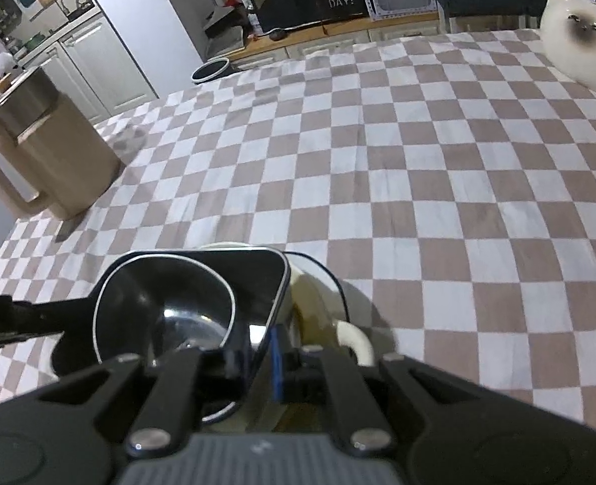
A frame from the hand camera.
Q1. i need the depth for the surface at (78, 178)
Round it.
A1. 45 cm from the camera.

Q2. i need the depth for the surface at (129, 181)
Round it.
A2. 49 cm from the camera.

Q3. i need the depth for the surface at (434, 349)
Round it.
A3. 24 cm from the camera.

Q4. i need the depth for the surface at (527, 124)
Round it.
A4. 33 cm from the camera.

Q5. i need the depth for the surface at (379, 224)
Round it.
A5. 32 cm from the camera.

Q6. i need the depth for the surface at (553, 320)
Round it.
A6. 22 cm from the camera.

